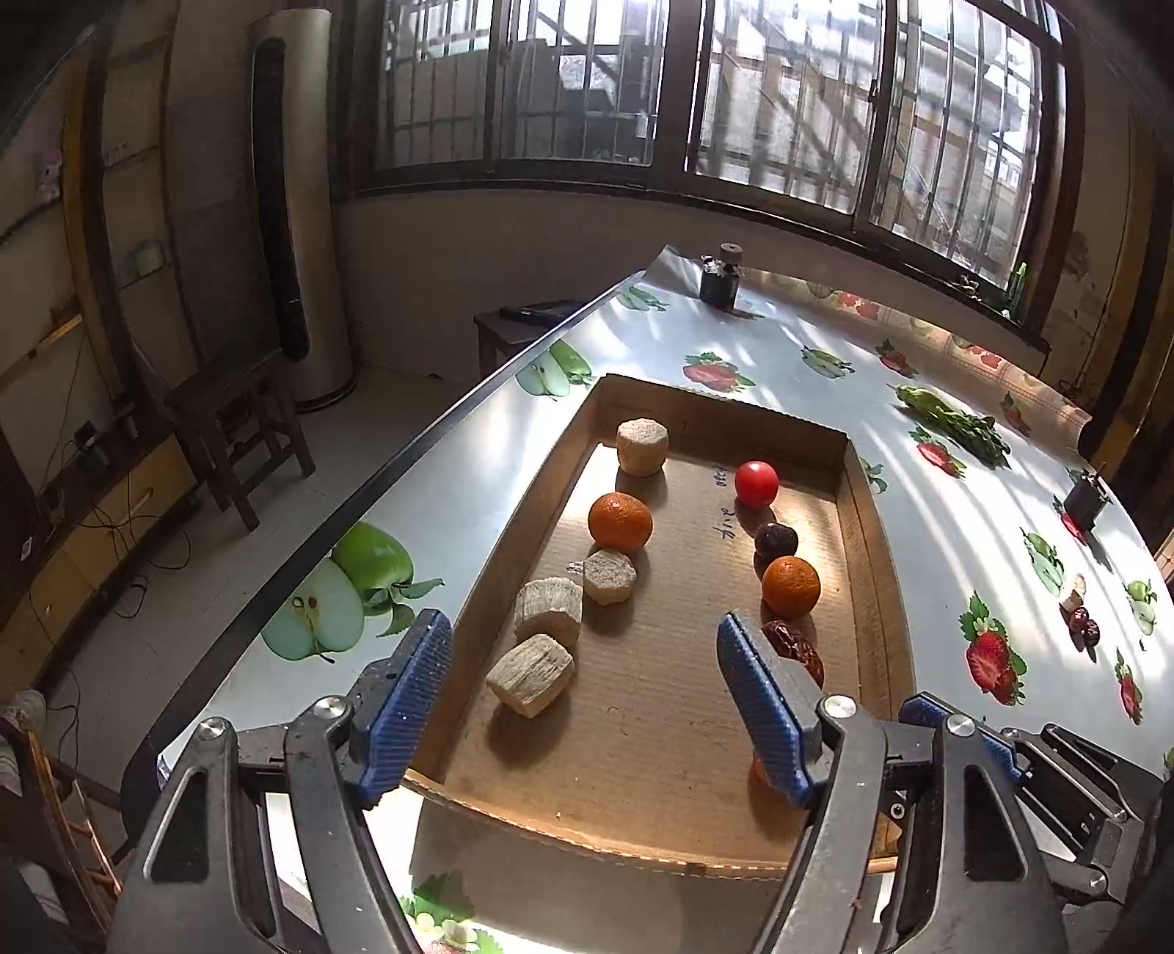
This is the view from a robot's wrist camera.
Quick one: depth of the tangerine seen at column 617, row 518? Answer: Relative to the camera, the tangerine seen at column 617, row 518 sits at a depth of 23.2 cm.
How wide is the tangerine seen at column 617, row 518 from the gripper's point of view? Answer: Width-wise, the tangerine seen at column 617, row 518 comes in at 3.4 cm.
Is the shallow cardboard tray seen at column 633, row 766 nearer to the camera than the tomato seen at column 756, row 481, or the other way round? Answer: For the tomato seen at column 756, row 481 versus the shallow cardboard tray seen at column 633, row 766, closer to the camera is the shallow cardboard tray.
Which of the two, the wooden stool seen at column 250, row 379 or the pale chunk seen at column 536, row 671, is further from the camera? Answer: As for the wooden stool seen at column 250, row 379 and the pale chunk seen at column 536, row 671, the farther away is the wooden stool.
